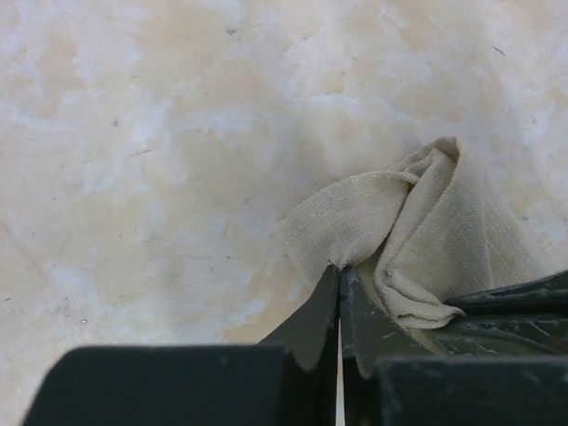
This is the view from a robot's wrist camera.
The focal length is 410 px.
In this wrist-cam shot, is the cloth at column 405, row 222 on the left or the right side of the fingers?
right
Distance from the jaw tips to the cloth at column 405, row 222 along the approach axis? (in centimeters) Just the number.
1.8
